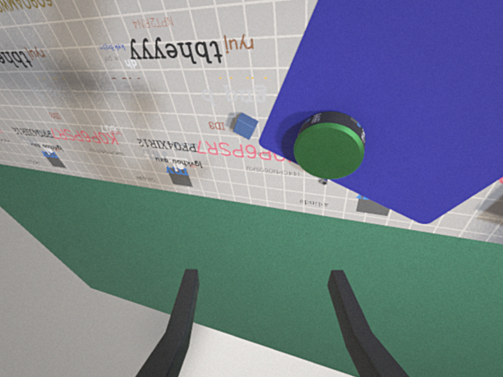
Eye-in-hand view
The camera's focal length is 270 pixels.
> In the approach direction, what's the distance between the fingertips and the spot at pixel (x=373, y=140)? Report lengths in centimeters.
around 23.7 centimeters
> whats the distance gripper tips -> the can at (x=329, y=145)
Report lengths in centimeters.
around 24.1 centimeters
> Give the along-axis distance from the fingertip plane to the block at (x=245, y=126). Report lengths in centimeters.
around 27.4 centimeters
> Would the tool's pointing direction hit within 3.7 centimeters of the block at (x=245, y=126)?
yes
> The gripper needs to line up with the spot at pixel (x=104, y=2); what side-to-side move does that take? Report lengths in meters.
left by 0.180 meters
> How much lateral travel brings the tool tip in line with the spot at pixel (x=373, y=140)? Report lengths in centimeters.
right by 15.2 centimeters
